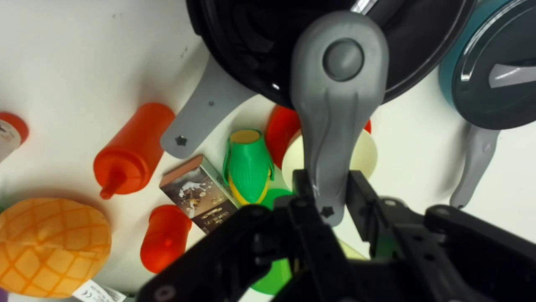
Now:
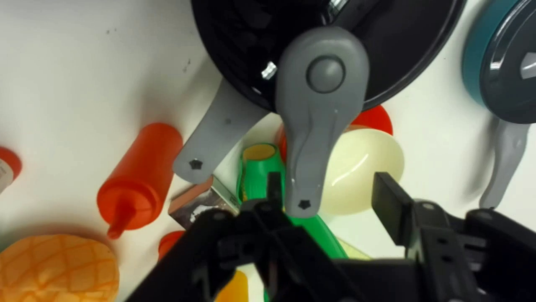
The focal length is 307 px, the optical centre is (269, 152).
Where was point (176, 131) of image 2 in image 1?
[170, 111]
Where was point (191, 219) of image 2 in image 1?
[180, 194]
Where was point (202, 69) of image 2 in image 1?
[195, 55]
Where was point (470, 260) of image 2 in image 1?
on the gripper
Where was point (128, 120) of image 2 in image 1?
[127, 98]
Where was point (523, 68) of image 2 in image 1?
[494, 78]
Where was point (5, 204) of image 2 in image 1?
[11, 166]
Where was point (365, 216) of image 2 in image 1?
hidden
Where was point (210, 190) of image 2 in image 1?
[199, 169]
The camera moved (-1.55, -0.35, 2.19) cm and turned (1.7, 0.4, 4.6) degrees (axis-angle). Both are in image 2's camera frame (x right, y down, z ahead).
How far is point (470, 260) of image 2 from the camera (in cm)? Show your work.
In image 1: it moves with the camera, so can't triangulate
Depth ≈ 11.6 cm
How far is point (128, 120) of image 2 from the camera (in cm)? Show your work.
In image 1: (127, 98)
Lens distortion: small
With the camera's turn undone = (127, 98) rotated by (-1.7, -0.4, -4.6) degrees = (121, 119)
Parallax in x = 121 - 128 = -7 px, too small to triangulate
Depth ≈ 23.8 cm
